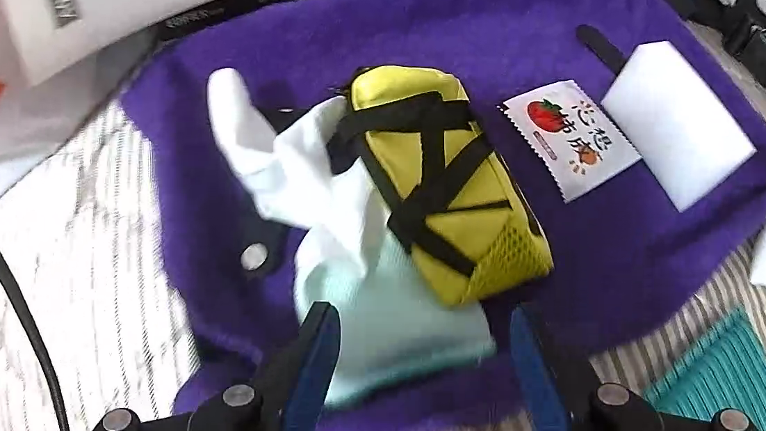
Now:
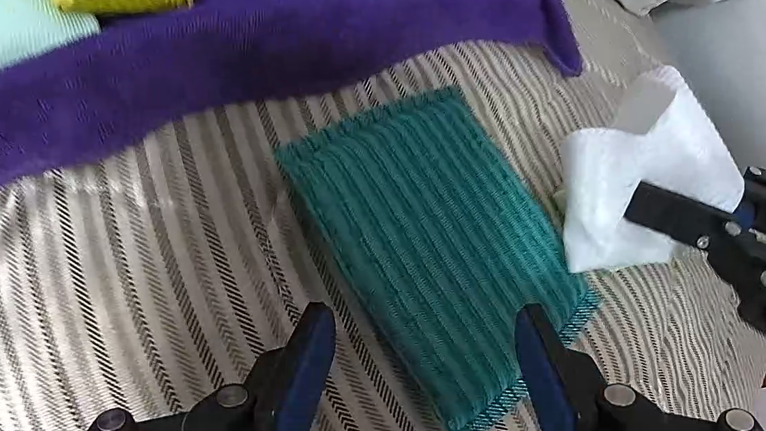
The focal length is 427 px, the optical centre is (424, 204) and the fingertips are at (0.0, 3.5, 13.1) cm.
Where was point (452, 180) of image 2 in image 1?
[743, 404]
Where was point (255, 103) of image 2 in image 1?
[609, 352]
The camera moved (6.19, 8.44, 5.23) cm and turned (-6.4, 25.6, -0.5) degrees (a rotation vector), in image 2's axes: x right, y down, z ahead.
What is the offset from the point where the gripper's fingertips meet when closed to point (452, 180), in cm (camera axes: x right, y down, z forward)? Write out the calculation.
Same point in image 1: (743, 404)
Lens distortion: too large to triangulate
Depth: about 15.7 cm
Right of the camera = (x - centre x) * depth / focal length = (452 - 424) * 15.7 / 427 = 1.0 cm
Down from the camera = (y - centre y) * depth / focal length = (180 - 204) * 15.7 / 427 = -0.9 cm
From the fingertips = (right, down, depth) - fingertips = (1.0, -0.9, 15.7) - (0.0, 3.5, 13.1) = (1.0, -4.4, 2.6) cm
Between the fingers? no
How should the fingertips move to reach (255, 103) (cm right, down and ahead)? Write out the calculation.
Same point in image 1: (609, 352)
Lens distortion: too large to triangulate
Depth: about 14.7 cm
Right of the camera: about -6.3 cm
Down from the camera: about -3.8 cm
From the fingertips = (right, down, depth) - fingertips = (-6.3, -3.8, 14.7) - (0.0, 3.5, 13.1) = (-6.3, -7.3, 1.6) cm
Between the fingers? no
